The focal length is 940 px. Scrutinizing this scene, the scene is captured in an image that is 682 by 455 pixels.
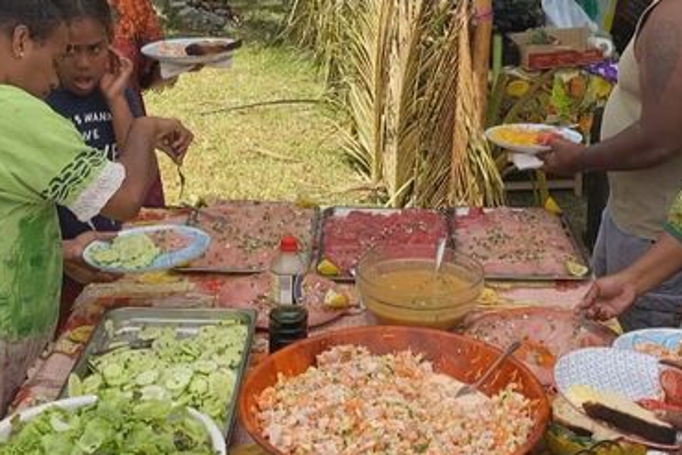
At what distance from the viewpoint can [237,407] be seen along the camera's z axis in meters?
2.24

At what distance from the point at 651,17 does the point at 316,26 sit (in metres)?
6.47

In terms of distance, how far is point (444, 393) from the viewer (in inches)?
89.9

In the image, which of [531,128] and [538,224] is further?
[531,128]

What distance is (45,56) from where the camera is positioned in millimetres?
2680

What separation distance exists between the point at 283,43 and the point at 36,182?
8.21 m

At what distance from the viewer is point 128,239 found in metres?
3.02

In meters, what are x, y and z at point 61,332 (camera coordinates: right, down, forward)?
(-0.80, 0.30, 2.80)

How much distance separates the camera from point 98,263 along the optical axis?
9.50ft

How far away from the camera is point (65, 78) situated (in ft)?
10.9

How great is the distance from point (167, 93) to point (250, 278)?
6.24 m

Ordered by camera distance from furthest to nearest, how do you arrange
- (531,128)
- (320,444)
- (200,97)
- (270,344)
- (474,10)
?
(200,97) > (474,10) > (531,128) > (270,344) > (320,444)

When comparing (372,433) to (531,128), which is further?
(531,128)

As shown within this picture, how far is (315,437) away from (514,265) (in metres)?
1.33

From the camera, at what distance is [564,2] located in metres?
6.61

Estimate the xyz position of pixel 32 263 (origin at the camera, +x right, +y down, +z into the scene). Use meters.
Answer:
(-0.84, 0.10, 2.64)

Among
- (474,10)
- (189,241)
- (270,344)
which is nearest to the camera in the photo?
(270,344)

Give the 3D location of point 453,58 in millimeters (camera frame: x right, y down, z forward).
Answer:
(675, -1014, 5606)

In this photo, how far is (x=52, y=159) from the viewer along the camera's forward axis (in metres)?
2.42

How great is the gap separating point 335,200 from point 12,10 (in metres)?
4.19

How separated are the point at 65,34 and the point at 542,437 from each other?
5.74ft

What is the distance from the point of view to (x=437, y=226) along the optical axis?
139 inches

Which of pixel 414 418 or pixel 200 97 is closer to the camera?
pixel 414 418
